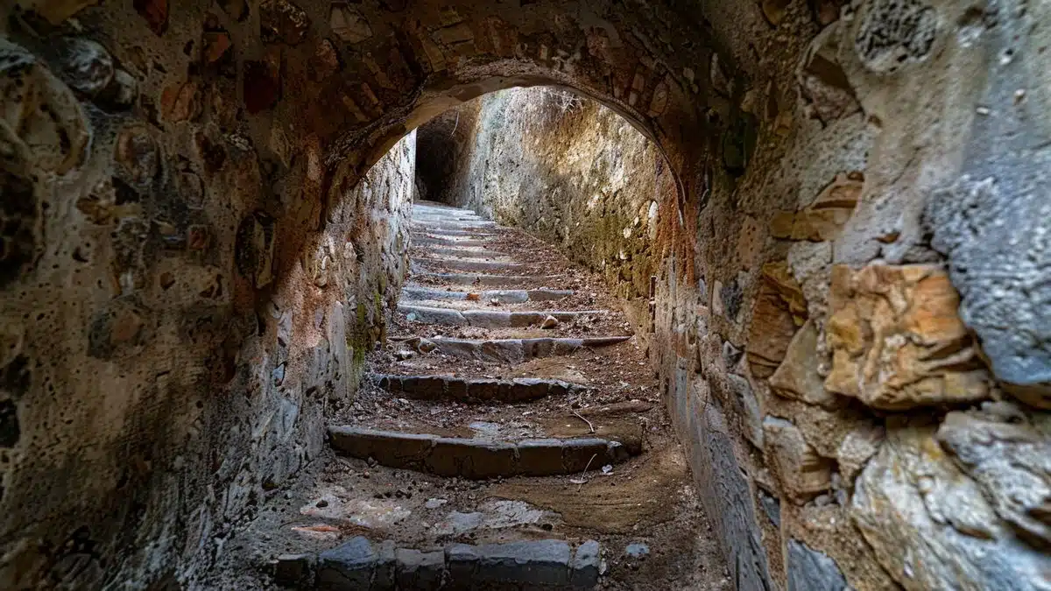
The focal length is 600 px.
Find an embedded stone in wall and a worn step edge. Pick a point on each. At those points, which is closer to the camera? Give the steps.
Embedded stone in wall: pixel (900, 339), depth ≈ 99.6 cm
Worn step edge: pixel (442, 565), depth ≈ 181.6 cm
Depths: 99.6 < 181.6
Closer to the camera: embedded stone in wall
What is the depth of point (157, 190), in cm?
142.7
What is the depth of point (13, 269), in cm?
113.1
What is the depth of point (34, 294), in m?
1.17
